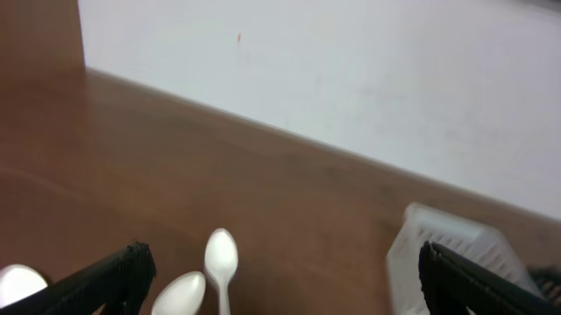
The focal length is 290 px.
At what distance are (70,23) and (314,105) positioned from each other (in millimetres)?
535

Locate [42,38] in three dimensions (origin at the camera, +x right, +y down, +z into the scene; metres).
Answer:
(-0.459, -0.228, 0.539)

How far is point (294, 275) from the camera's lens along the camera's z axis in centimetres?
34.9

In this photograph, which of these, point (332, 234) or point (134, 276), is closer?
point (134, 276)

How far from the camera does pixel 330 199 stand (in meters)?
0.49

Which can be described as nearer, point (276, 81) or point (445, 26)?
point (445, 26)

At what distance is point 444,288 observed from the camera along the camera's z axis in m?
0.08

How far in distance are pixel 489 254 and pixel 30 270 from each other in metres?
0.50

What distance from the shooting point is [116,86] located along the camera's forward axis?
62.2 centimetres

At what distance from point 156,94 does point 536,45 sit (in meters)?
0.73

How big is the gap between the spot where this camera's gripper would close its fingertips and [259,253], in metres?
0.28

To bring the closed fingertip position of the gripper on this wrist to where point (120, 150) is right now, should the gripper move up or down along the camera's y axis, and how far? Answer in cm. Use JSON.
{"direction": "up", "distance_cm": 4.6}

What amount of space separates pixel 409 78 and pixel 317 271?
15.73 inches

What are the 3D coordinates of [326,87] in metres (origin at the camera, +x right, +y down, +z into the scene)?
(0.090, -0.145, 0.579)

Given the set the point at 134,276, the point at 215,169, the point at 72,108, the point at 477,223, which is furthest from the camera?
the point at 477,223

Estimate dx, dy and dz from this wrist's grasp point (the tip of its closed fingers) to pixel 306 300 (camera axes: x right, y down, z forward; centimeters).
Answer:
(2.8, 13.0, 22.9)

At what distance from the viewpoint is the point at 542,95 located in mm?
515

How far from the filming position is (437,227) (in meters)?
0.37

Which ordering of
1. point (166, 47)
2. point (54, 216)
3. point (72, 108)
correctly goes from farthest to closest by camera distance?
1. point (166, 47)
2. point (72, 108)
3. point (54, 216)

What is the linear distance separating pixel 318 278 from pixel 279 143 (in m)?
0.31

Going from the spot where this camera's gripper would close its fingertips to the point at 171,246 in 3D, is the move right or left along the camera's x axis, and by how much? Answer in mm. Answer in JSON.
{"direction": "left", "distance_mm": 131}

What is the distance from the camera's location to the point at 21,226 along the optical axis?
0.31 metres

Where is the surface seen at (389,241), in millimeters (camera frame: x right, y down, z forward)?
(168, 130, 444)

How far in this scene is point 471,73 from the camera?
51.7 centimetres

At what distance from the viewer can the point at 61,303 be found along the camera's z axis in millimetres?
60

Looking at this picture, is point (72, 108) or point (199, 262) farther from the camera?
point (72, 108)

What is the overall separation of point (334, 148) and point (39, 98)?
1.907ft
